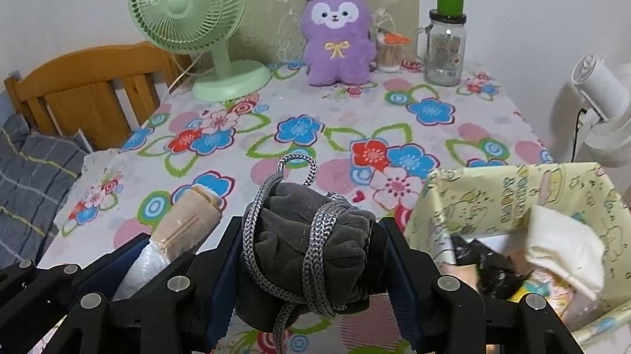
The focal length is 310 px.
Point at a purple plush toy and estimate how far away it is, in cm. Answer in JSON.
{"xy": [339, 50], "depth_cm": 54.3}
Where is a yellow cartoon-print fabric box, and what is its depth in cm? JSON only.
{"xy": [479, 202], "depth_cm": 23.1}
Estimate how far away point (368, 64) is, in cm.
57.2
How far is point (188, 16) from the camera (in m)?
0.432
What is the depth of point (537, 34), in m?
0.570
